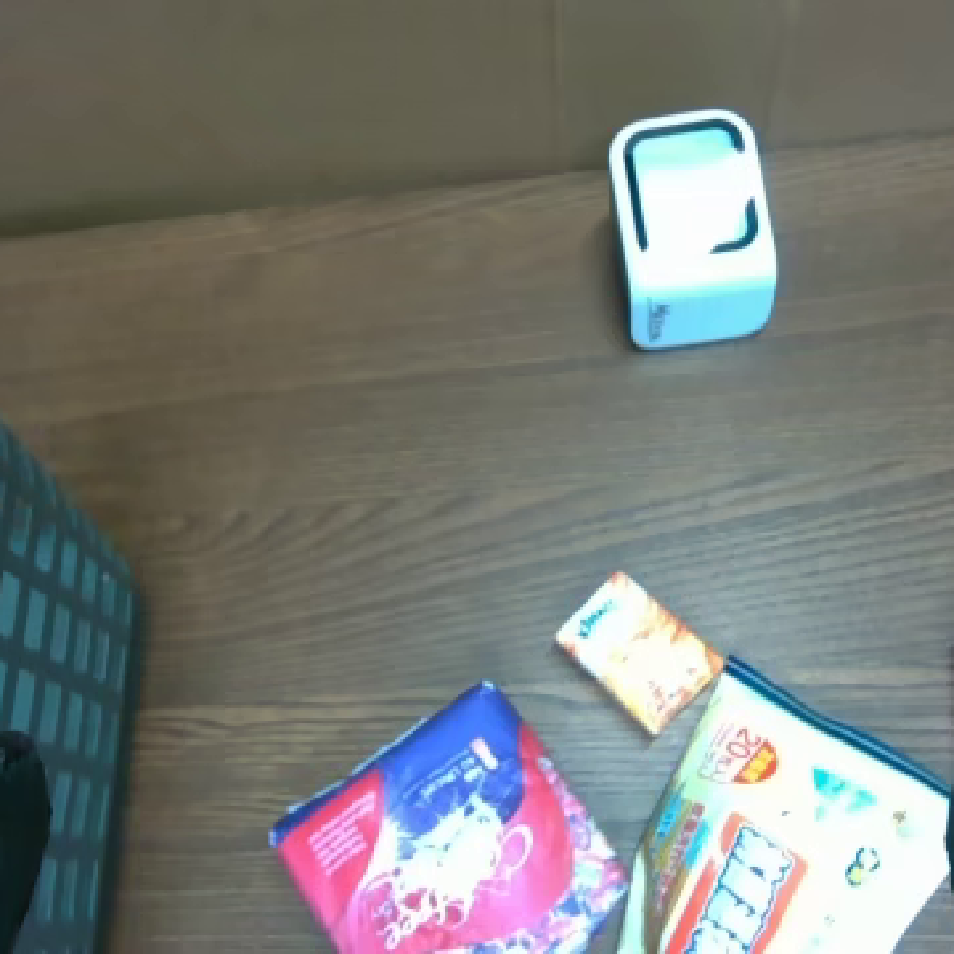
Which direction, left or right, aligns the end effector with the small orange packet?
Answer:
right
Would the hand remain short of the small orange packet following a 0.12 m forward move along its axis? Yes or no?
Answer:
Yes.
